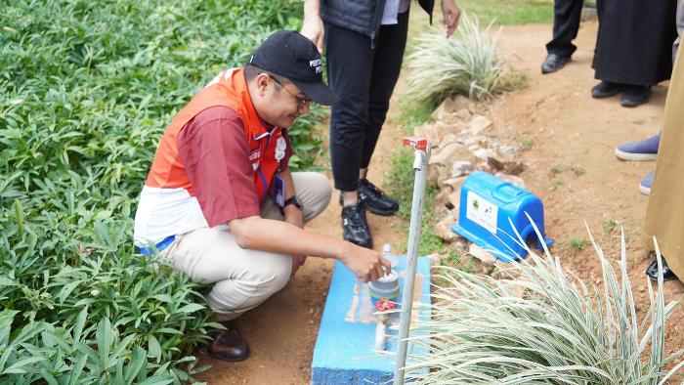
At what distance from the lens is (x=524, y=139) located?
4.22 meters

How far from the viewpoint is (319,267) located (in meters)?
3.37

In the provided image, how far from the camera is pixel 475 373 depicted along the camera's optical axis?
1.97 metres

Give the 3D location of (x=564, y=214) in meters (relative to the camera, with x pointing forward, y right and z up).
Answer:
(3.37, 1.07, -0.11)

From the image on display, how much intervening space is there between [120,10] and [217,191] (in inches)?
141

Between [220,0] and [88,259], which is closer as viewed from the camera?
[88,259]

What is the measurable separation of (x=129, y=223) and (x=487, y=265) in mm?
1577

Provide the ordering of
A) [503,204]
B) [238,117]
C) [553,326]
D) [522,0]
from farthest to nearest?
[522,0] → [503,204] → [238,117] → [553,326]

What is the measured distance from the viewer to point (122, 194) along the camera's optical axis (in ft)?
10.6

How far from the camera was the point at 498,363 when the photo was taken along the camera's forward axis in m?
2.05

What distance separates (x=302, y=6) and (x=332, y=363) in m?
4.14

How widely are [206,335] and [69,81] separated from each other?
2292 millimetres

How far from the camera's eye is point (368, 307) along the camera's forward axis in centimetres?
287

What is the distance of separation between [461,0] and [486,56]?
2689 millimetres

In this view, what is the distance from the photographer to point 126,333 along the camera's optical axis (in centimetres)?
246

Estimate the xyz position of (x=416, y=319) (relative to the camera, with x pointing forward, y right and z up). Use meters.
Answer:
(2.70, 0.29, -0.49)

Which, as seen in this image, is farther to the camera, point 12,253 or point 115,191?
point 115,191

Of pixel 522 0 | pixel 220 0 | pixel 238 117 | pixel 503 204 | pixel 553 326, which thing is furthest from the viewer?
pixel 522 0

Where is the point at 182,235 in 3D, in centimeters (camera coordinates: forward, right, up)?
(265, -60, -16)

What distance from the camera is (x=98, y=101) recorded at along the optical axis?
13.0 feet

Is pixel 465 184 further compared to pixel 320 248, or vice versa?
pixel 465 184

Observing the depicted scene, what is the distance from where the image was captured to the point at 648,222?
2734 mm

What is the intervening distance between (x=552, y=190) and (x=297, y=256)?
4.79 feet
